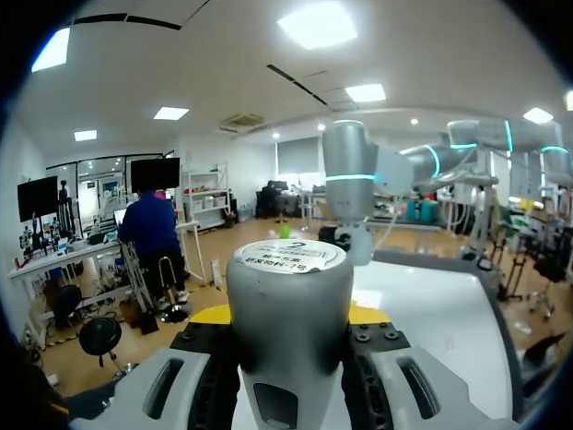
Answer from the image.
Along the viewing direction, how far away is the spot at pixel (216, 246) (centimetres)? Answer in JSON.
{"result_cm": 342.0}
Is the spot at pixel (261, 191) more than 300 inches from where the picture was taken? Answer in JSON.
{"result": false}
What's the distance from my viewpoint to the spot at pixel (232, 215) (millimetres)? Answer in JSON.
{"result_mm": 5014}
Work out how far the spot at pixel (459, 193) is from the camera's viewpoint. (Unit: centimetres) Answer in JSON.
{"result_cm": 315.6}
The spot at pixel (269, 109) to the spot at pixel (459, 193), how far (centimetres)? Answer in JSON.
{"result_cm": 461.3}
